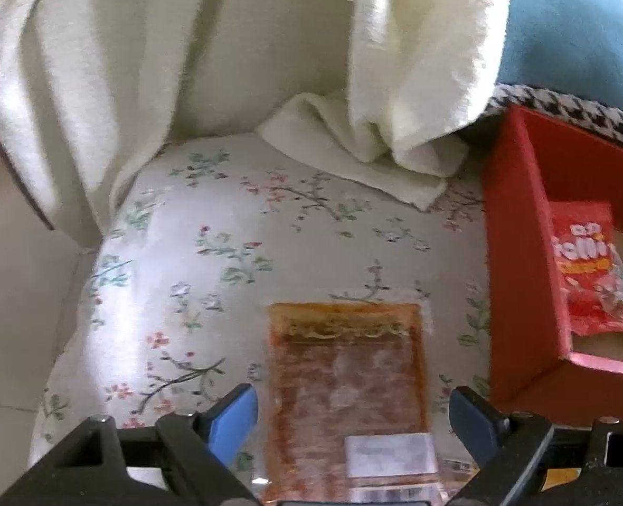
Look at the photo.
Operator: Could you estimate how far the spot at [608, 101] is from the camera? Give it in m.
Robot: 0.193 metres.
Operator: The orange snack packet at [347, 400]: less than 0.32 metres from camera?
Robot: Yes.
